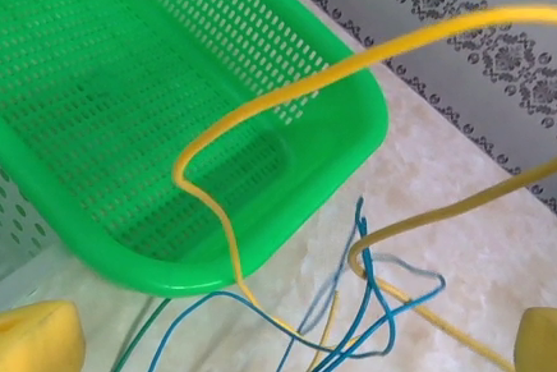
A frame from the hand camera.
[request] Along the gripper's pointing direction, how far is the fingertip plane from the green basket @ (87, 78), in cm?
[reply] 30.2 centimeters.
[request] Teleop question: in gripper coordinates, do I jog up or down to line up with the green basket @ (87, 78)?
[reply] Down.
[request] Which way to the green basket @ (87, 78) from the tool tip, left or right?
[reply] Left.
